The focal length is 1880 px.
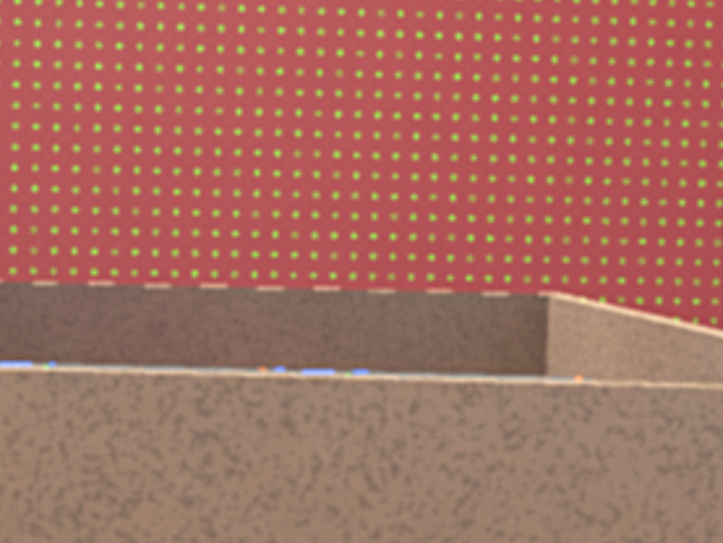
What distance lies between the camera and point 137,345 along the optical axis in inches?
43.76

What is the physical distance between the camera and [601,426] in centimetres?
53.6

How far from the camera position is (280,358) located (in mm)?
1120

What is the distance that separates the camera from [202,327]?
111.5 cm

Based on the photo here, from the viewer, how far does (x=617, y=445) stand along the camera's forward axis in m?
0.536
